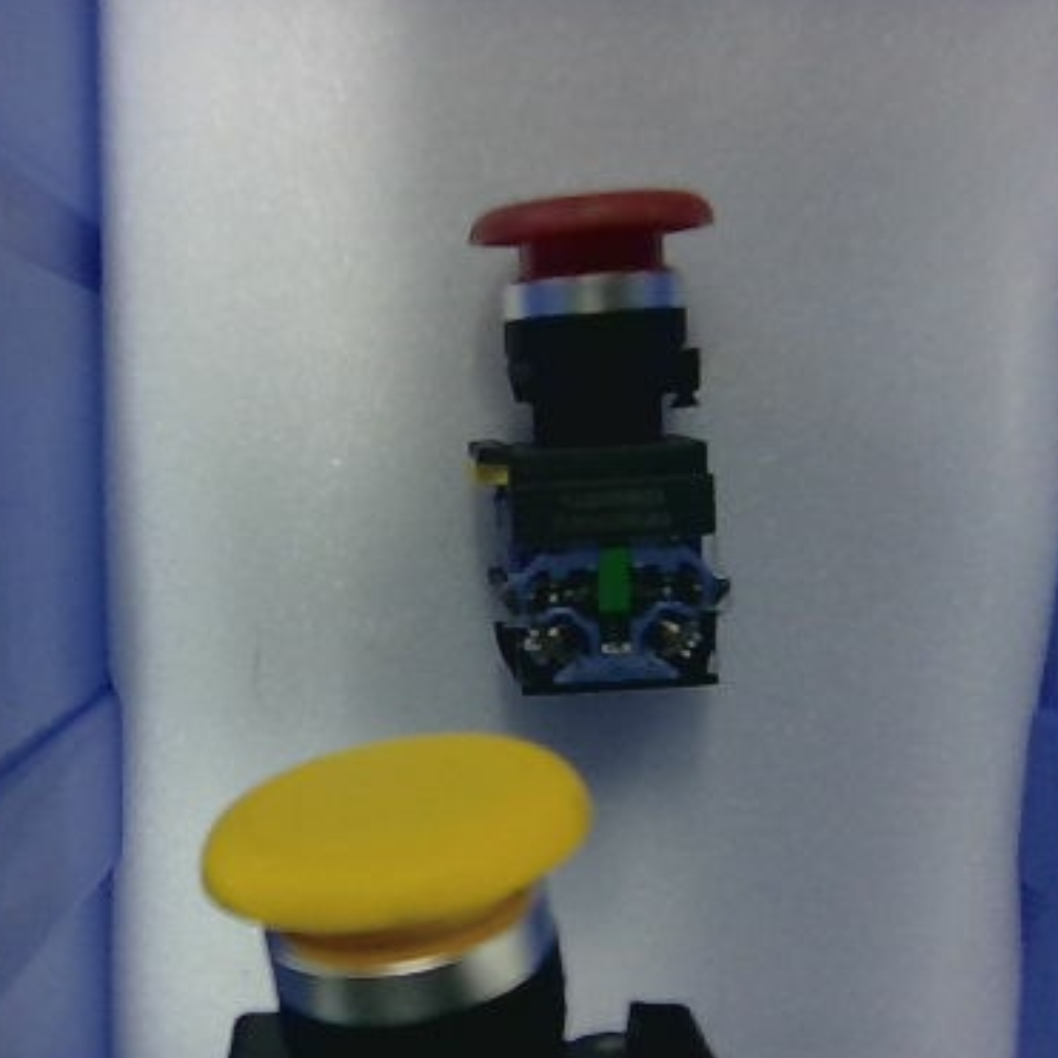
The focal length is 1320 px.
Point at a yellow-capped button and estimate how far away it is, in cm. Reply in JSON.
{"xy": [412, 839], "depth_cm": 13.7}
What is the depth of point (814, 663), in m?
0.243
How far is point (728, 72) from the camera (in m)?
0.228
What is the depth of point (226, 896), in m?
0.140
